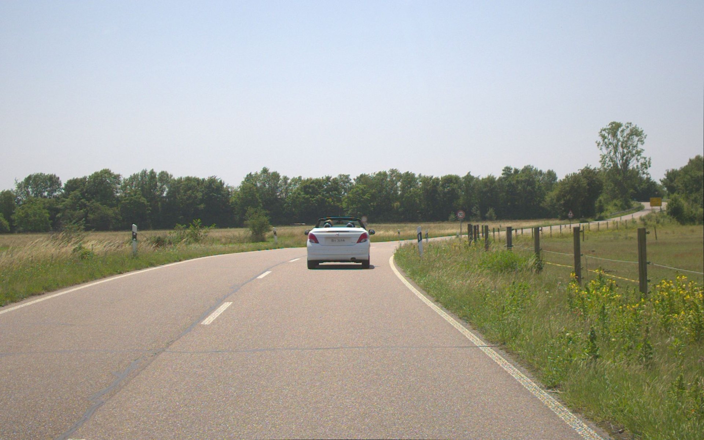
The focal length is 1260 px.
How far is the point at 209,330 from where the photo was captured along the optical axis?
15.5 metres

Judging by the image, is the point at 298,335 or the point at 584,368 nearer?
the point at 584,368

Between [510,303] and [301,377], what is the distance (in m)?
6.11

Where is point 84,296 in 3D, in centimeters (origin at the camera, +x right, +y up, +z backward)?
(-465, -141, -2201)

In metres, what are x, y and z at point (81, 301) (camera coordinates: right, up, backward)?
(-4.43, -1.40, -20.76)

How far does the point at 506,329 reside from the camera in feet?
47.2

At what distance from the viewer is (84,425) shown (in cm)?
874

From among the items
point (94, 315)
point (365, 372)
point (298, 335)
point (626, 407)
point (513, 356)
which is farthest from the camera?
point (94, 315)

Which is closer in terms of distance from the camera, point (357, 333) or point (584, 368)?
point (584, 368)

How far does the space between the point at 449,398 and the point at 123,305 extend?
10800 millimetres

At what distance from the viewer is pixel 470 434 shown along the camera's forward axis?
8.46 meters

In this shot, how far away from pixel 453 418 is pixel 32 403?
330 cm

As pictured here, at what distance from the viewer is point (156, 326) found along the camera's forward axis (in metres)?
16.1

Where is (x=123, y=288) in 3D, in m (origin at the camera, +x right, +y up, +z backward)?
(-4.26, -1.37, -23.62)

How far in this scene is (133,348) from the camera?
1351cm

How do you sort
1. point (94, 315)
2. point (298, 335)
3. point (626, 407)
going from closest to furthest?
point (626, 407)
point (298, 335)
point (94, 315)

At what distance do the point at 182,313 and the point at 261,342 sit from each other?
4.22 meters

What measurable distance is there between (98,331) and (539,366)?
20.4 ft

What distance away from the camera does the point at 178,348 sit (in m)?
13.5

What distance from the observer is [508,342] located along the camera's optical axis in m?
13.9

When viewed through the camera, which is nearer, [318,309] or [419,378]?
[419,378]

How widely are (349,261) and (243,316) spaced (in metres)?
15.7

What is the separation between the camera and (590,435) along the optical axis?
842 cm
